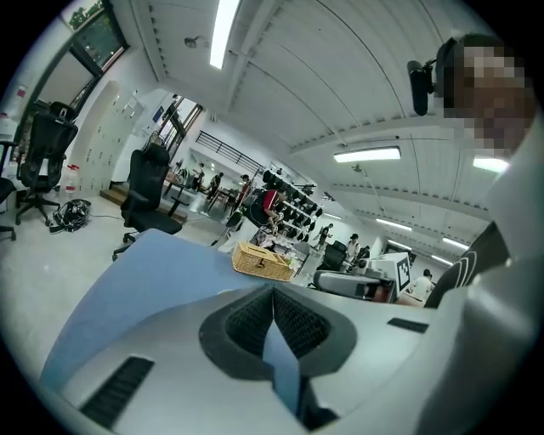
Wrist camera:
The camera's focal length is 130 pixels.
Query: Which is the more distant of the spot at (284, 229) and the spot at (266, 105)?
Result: the spot at (284, 229)
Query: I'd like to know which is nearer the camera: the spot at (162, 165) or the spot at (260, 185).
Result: The spot at (162, 165) is the nearer one.
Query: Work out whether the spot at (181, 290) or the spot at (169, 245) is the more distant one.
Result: The spot at (169, 245) lies farther out.
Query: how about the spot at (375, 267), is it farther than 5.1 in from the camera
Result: yep
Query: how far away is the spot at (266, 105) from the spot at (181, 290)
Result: Approximately 122.4 in.
